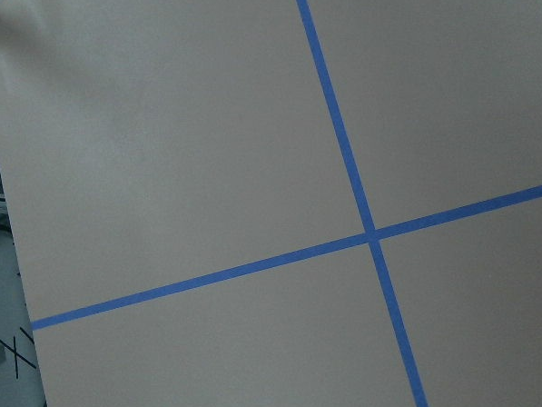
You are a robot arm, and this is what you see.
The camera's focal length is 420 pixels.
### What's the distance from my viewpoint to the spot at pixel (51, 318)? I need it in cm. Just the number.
47

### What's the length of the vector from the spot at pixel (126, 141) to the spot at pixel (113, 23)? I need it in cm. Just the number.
14

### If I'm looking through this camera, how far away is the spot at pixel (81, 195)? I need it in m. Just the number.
0.48

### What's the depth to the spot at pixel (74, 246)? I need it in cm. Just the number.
47

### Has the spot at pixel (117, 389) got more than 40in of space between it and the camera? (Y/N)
N

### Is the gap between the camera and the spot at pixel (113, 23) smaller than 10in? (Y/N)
N

